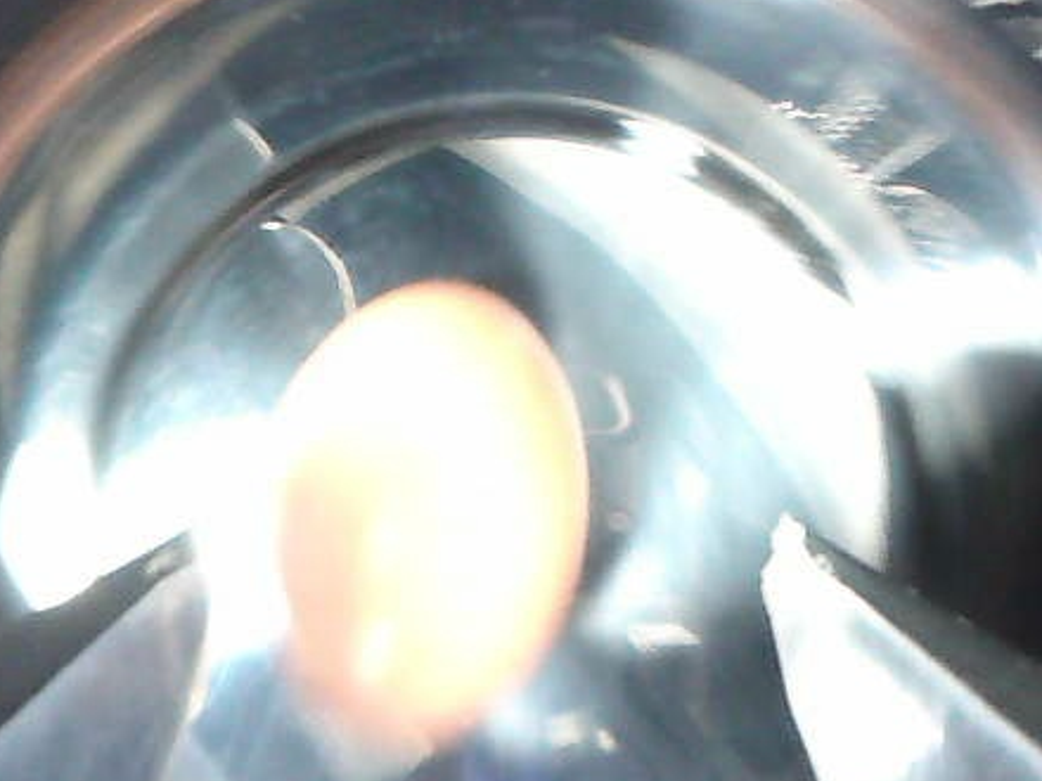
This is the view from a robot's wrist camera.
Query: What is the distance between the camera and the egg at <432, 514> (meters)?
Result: Estimated at 0.121 m.
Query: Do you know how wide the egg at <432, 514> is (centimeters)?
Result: My estimate is 3.6 cm.
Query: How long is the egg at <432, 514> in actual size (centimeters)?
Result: I'd guess 5.4 cm.
